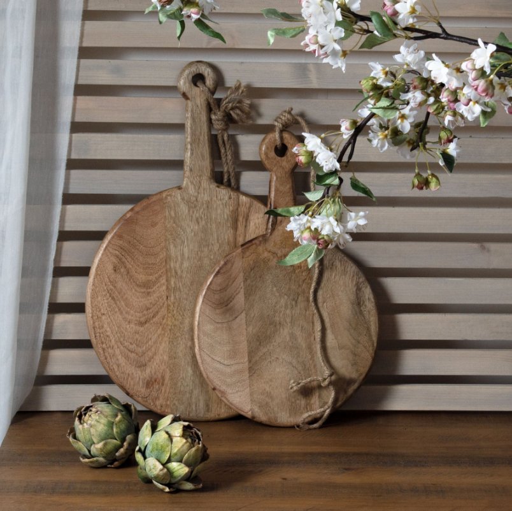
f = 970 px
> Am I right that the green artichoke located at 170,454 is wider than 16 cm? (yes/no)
No.
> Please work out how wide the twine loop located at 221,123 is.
5 cm.
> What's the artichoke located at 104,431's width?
8 cm.
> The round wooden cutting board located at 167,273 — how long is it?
44 cm.
